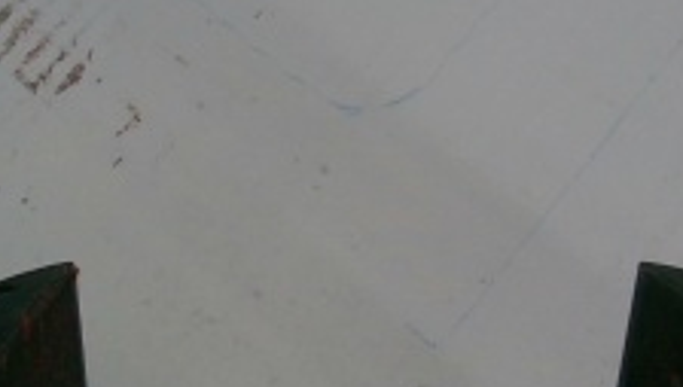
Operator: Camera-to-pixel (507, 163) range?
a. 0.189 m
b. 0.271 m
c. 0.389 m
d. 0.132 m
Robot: b.
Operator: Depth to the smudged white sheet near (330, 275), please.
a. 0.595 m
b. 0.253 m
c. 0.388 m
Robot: b.
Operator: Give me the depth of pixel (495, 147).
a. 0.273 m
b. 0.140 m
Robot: a.
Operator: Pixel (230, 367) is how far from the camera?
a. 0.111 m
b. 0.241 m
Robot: b.
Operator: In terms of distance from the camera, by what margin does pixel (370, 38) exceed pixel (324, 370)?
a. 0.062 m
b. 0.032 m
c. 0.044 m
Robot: c.
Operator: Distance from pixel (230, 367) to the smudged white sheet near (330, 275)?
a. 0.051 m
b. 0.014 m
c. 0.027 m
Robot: a.
